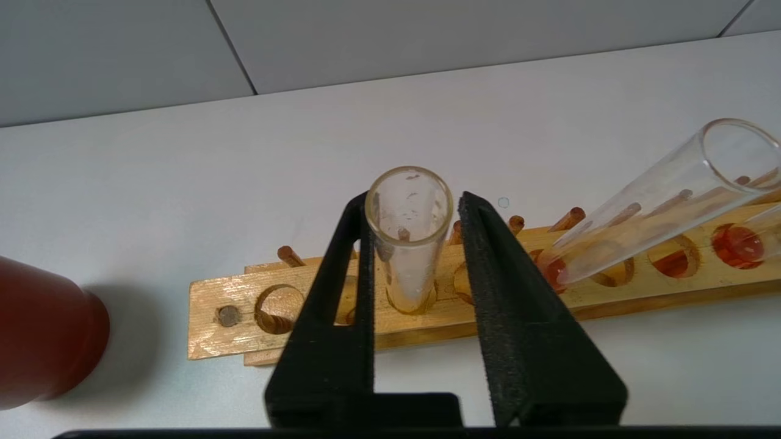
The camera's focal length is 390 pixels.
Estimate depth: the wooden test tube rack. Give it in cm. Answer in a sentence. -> The distance from the camera to the wooden test tube rack is 17.7 cm.
